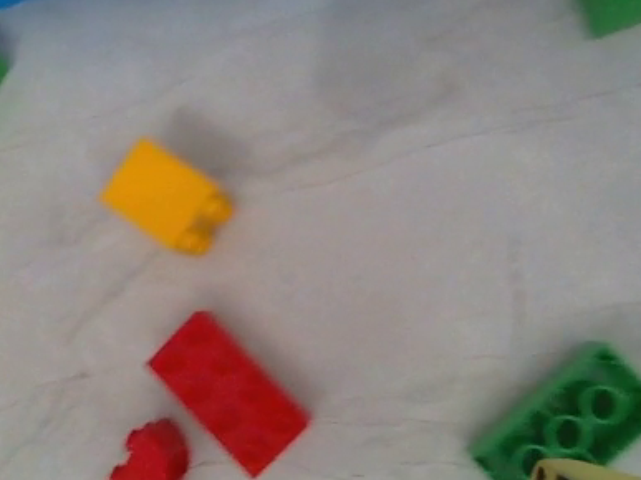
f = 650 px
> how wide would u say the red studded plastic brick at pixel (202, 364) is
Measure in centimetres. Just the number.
3.2
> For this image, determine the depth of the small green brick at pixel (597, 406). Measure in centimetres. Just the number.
23.2
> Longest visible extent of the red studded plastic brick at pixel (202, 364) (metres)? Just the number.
0.062
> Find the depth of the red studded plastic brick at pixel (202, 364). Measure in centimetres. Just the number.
26.0
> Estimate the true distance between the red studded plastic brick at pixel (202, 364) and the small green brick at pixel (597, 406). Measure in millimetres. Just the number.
146
